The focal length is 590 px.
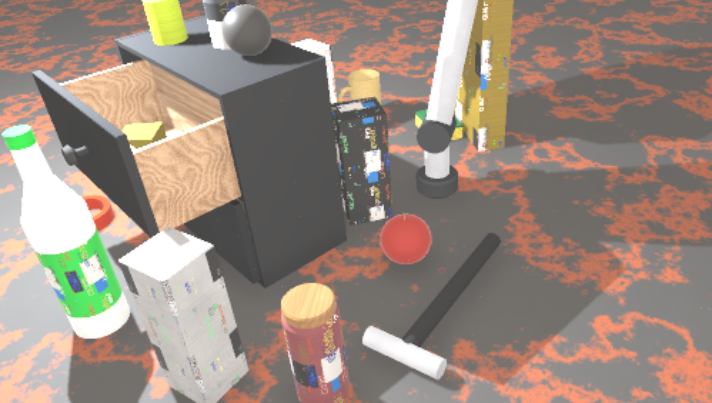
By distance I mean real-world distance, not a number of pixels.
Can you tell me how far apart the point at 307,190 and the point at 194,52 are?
25.3 centimetres

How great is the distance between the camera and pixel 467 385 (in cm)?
71.0

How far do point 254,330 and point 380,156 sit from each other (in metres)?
0.331

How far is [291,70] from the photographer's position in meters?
0.773

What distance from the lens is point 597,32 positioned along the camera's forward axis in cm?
170.4

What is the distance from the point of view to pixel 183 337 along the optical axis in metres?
0.649

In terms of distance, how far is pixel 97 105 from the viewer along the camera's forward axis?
3.065 ft

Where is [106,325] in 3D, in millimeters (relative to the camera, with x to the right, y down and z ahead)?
(-343, 170, 832)

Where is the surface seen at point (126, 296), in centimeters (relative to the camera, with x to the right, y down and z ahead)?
(-34.3, 14.2, 90.5)

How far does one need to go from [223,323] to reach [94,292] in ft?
0.717

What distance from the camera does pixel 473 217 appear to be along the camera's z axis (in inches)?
39.12

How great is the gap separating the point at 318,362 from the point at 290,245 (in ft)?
0.897

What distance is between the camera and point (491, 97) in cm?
111.6

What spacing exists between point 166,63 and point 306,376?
46.5 centimetres

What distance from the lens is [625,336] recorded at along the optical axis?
0.749 meters

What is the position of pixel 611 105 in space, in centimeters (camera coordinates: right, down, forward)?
(57.7, -21.8, 130.4)

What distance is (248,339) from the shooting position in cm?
80.8
